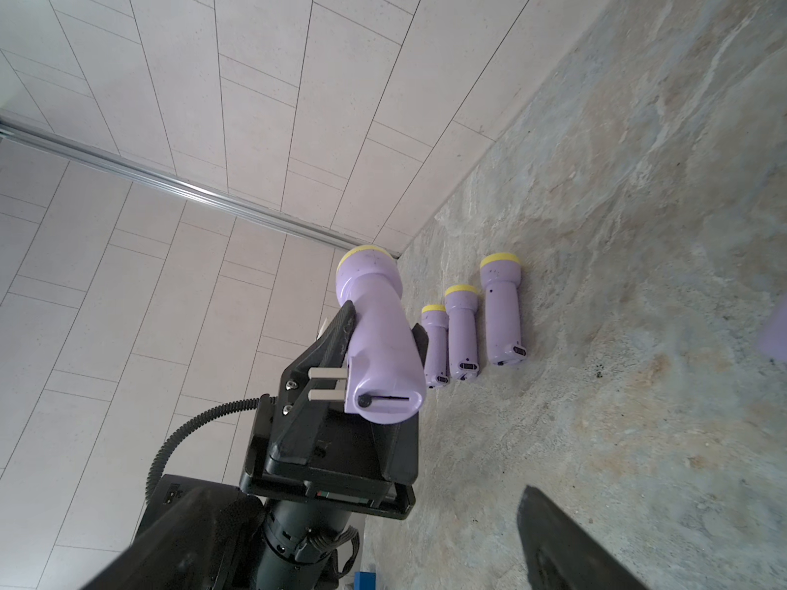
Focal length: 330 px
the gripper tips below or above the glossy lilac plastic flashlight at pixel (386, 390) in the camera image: below
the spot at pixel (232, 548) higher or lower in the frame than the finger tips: lower
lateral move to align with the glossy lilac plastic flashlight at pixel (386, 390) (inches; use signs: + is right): 0.4
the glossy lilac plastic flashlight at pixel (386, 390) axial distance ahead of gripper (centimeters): 5.9
